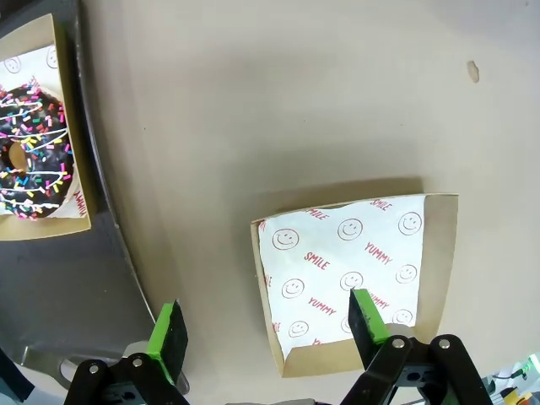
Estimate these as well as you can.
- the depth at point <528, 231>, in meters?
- roughly 0.204 meters
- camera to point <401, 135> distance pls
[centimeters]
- roughly 18.3 centimeters
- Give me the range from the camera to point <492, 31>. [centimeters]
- roughly 15.1 centimeters
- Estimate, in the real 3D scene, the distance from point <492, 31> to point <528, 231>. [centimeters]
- roughly 17.4 centimeters
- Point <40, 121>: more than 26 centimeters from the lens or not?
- no
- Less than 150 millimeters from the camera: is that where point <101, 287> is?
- no
